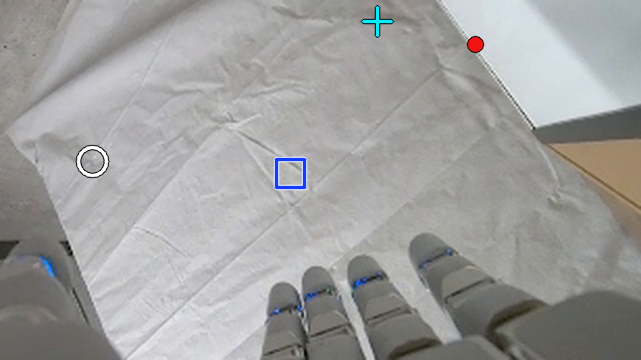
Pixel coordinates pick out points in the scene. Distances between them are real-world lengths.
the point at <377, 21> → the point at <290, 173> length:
249mm
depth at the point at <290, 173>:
809mm
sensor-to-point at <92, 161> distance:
975mm
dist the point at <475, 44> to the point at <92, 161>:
868mm
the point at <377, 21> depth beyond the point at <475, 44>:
433mm
